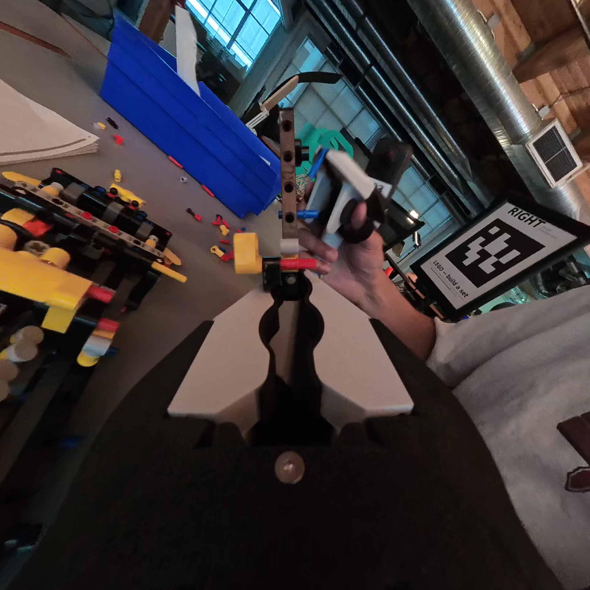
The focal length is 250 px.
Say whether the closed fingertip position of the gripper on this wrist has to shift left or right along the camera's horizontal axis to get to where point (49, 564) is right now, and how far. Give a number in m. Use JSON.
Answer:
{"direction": "left", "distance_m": 0.041}

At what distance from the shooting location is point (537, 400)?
237mm

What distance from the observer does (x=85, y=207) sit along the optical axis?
187 millimetres

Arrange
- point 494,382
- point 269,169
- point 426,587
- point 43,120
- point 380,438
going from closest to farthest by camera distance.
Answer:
point 426,587
point 380,438
point 43,120
point 494,382
point 269,169

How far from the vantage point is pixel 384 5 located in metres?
3.812

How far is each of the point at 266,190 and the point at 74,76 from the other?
1.009ft

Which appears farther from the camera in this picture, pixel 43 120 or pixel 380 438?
pixel 43 120

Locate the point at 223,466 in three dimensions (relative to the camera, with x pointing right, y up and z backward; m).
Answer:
(-0.014, -0.034, -0.050)

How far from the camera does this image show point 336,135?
1.170 meters

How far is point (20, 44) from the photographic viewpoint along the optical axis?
0.308 metres

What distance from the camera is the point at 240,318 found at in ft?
0.313

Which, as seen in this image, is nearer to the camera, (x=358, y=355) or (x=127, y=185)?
(x=358, y=355)

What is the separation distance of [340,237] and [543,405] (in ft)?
0.825

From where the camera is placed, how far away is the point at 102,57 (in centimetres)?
49.1

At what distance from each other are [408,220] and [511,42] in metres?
3.755

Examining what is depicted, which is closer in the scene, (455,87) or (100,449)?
(100,449)

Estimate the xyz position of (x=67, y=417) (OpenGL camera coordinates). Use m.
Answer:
(-0.090, -0.049, -0.098)

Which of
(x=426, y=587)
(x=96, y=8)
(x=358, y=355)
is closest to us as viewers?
(x=426, y=587)

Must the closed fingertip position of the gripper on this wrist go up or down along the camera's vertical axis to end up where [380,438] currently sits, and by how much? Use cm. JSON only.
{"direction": "down", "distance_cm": 4.9}

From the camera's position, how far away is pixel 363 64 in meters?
4.893

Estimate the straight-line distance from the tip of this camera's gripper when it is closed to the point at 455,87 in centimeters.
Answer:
563.8

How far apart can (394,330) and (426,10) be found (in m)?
3.856

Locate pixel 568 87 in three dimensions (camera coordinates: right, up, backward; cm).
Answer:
(325.7, 247.4, -295.0)

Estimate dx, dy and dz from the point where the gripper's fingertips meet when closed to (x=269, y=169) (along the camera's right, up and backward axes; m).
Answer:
(-0.041, 0.184, -0.237)

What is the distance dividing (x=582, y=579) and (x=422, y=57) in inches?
231.27

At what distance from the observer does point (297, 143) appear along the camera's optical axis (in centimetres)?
13.5

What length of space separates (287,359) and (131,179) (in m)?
0.272
